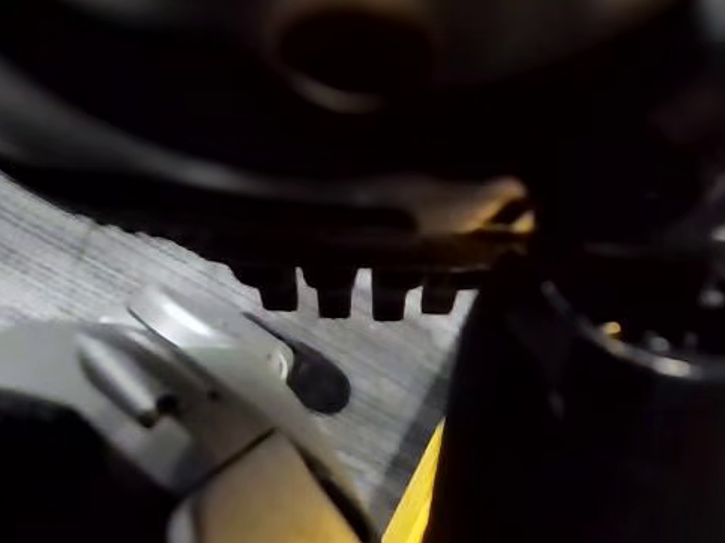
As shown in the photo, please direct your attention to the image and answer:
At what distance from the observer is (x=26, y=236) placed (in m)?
0.550

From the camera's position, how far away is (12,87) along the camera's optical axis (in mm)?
48

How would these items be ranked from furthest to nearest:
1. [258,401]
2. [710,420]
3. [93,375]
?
1. [258,401]
2. [93,375]
3. [710,420]

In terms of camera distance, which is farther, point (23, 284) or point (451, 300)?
point (23, 284)

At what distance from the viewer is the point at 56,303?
54.8cm

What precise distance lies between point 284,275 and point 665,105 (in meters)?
0.086

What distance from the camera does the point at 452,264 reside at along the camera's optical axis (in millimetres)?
78

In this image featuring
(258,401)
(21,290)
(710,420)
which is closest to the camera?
(710,420)

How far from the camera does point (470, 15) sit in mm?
42

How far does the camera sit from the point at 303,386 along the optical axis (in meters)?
0.593

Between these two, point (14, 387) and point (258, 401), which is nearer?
point (14, 387)

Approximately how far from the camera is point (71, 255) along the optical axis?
559mm

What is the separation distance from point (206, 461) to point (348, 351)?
22.15 inches

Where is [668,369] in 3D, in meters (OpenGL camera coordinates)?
(0.027, -0.009, -0.039)

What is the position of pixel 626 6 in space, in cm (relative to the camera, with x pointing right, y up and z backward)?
(2.2, 2.2, -4.1)

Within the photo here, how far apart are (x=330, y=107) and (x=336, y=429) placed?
611 mm

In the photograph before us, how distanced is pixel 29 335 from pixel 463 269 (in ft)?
0.235

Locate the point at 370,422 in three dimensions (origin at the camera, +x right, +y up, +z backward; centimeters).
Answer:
(1.1, -21.7, -62.3)

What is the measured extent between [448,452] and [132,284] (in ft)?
1.931

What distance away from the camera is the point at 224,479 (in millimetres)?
75

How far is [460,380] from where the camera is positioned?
2.39 inches

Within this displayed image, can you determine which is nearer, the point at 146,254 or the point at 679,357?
the point at 679,357

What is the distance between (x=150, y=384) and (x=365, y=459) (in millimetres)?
603
